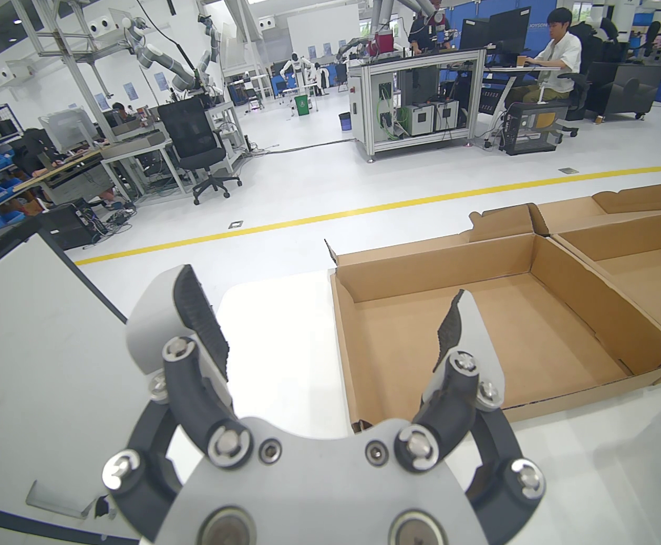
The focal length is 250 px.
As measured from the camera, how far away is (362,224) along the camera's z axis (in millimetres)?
1921

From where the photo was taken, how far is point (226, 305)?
45.6 centimetres

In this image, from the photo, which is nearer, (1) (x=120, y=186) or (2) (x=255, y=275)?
(2) (x=255, y=275)

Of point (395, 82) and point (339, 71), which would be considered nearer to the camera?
point (395, 82)

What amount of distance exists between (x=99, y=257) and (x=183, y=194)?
1248mm

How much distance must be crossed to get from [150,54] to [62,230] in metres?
2.020

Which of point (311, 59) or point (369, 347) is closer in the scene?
point (369, 347)

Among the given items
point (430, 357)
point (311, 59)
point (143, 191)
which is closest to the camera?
point (430, 357)

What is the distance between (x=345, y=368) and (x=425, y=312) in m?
0.178

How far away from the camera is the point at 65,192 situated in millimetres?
2555

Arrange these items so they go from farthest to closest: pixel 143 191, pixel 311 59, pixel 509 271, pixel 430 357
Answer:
pixel 311 59, pixel 143 191, pixel 509 271, pixel 430 357

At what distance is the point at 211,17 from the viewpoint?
10.198 ft

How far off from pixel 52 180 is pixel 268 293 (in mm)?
3828

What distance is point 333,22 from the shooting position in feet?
15.476

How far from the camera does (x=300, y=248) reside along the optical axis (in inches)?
71.11

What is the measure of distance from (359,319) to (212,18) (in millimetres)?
4661

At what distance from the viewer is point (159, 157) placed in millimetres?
3171

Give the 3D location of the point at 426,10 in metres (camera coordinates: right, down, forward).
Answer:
(0.961, -2.618, 2.368)

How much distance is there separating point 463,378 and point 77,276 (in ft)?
2.078

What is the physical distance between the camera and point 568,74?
233.3cm

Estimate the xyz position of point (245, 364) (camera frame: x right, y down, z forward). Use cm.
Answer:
(-12.5, 13.4, 35.9)

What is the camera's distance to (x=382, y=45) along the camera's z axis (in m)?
2.505

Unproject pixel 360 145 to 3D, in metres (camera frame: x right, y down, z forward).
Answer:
(0.398, -1.701, 3.377)
